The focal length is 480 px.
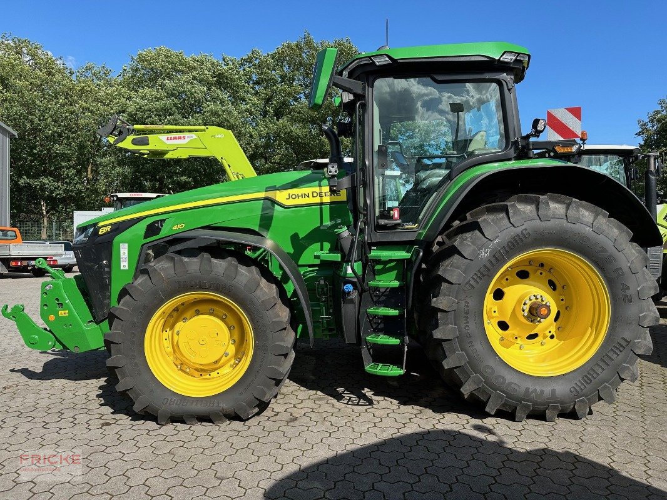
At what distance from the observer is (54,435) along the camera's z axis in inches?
133

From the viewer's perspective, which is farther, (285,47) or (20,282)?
(285,47)

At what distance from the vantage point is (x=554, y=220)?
3453mm

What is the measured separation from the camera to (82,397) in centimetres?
413

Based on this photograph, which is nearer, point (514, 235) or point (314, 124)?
point (514, 235)

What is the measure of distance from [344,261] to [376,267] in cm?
25

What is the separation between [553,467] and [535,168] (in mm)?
2062

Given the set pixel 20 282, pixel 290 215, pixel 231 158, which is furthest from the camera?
pixel 20 282

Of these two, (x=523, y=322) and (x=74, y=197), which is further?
(x=74, y=197)

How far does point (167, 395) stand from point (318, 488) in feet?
4.84

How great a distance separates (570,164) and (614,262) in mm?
788

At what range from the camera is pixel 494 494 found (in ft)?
8.55

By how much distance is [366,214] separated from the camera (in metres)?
3.72

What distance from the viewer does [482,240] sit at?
11.2ft

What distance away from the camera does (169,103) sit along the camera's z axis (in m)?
21.0

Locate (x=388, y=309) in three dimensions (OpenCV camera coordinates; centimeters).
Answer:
(41, 44, 356)

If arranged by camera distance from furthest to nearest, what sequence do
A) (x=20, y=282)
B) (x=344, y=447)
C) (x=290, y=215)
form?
(x=20, y=282), (x=290, y=215), (x=344, y=447)

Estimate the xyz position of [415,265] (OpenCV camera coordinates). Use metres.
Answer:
(0.61, 0.12, 3.56)

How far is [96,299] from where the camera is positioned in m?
4.15

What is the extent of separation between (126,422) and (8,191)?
23.1 m

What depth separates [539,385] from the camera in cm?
344

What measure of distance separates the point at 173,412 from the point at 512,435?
7.90 feet

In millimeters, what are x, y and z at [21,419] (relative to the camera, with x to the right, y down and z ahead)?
(-2386, 1300, 3670)
